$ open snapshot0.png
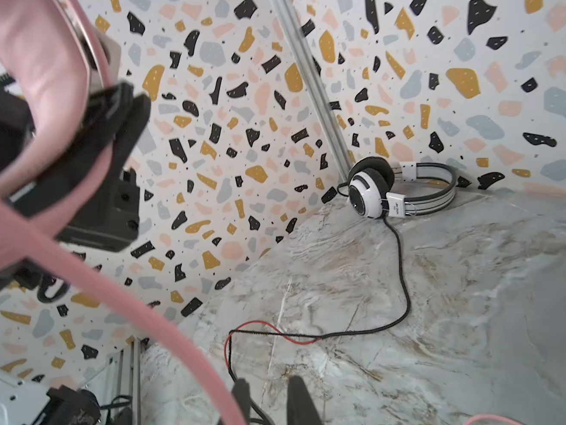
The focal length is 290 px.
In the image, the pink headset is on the left.
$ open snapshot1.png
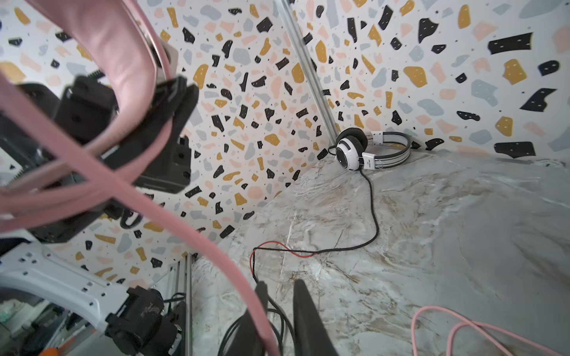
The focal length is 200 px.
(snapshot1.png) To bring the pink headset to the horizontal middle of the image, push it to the right.
